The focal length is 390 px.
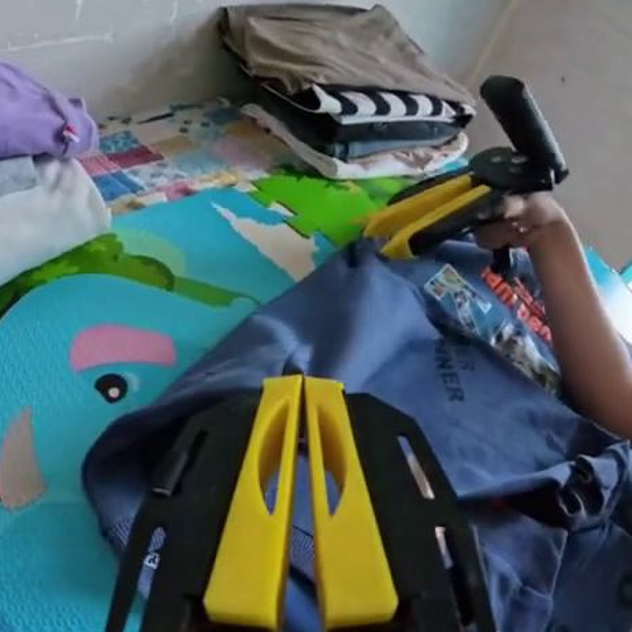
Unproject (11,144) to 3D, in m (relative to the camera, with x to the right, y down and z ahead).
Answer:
(-0.284, -0.174, 0.280)

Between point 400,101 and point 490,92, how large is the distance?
1.164 feet

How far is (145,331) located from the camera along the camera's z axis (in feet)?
1.10

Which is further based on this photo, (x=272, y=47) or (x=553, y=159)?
(x=272, y=47)

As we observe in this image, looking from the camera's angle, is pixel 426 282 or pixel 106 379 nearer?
pixel 106 379

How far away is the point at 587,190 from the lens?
59.21 inches

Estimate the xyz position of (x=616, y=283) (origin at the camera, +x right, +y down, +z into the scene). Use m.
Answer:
(0.737, -0.104, 0.786)

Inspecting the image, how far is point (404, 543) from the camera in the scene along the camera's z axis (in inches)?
2.57

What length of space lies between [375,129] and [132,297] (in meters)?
0.50

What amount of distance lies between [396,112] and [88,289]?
55.4 centimetres

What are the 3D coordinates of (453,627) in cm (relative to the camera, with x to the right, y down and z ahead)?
(2.4, 5.2, 4.9)

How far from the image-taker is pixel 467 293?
0.51 meters

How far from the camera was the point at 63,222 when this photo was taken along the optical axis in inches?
12.77

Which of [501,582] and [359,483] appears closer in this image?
[359,483]

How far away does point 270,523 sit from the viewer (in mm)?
70

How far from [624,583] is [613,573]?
22mm

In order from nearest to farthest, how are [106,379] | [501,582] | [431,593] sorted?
[431,593] < [501,582] < [106,379]

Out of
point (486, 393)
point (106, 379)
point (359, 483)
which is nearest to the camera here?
point (359, 483)

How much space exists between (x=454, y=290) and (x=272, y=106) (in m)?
0.49

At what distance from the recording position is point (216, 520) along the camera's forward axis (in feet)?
0.23

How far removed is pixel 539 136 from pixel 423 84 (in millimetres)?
447

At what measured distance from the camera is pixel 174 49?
0.64 metres

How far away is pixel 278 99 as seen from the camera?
0.65m
